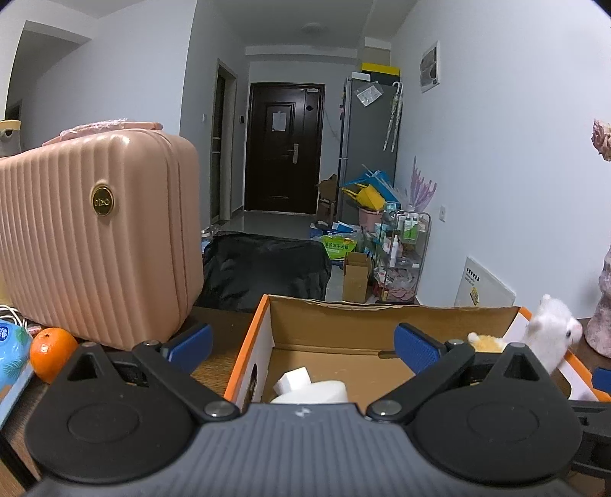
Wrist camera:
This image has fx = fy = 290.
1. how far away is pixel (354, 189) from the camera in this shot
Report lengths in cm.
roughly 254.9 centimetres
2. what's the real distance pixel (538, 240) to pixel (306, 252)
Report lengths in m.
roughly 0.837 metres
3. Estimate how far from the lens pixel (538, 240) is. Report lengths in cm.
roughly 71.9 centimetres
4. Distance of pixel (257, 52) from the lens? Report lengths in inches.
roughly 136.8 inches
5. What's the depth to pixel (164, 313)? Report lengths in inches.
roughly 10.1 inches
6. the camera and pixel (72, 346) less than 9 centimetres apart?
no
